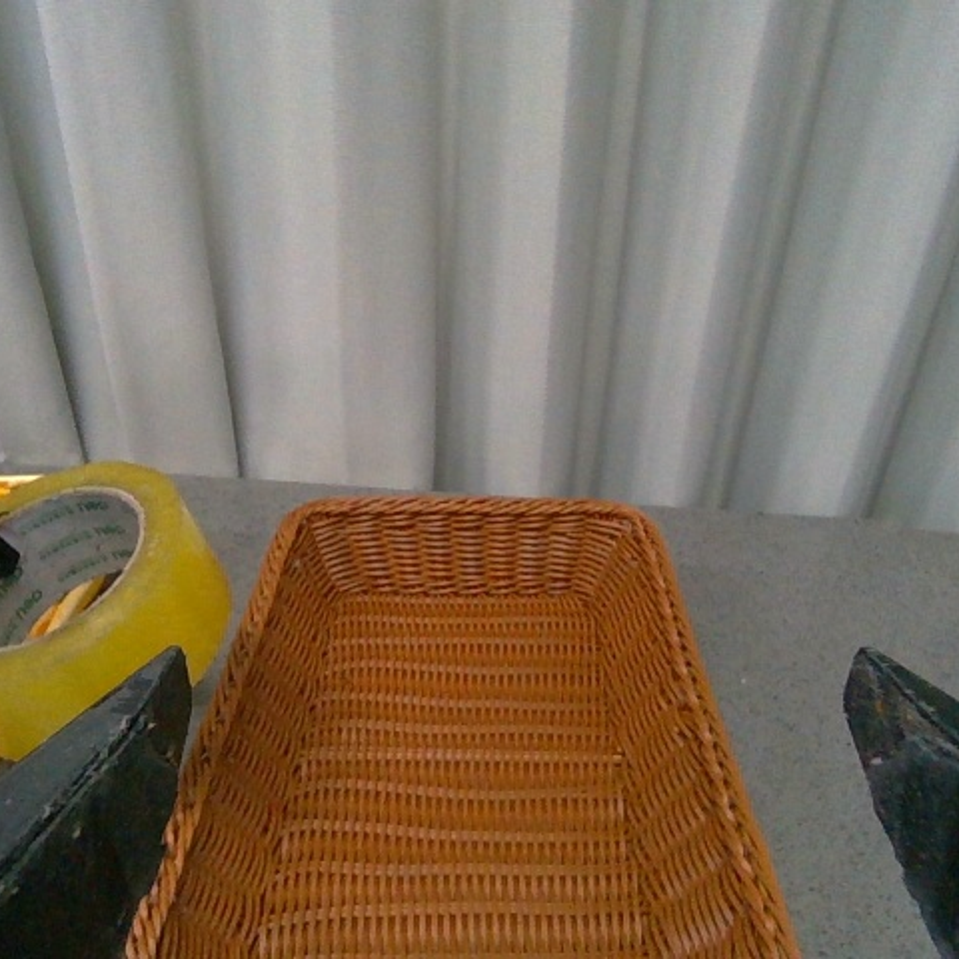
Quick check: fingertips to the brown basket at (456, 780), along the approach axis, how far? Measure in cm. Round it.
20 cm or so.
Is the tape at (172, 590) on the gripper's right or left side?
I'm going with left.
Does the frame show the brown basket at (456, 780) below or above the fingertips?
The brown basket at (456, 780) appears below the fingertips in the frame.
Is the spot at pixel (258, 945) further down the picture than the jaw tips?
Yes.
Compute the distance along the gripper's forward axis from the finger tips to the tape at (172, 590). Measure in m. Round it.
About 0.18 m along the axis.
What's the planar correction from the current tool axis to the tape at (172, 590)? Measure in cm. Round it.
It's 12 cm left and 13 cm down.
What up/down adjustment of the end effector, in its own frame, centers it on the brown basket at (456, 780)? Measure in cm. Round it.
Move the gripper 27 cm down.
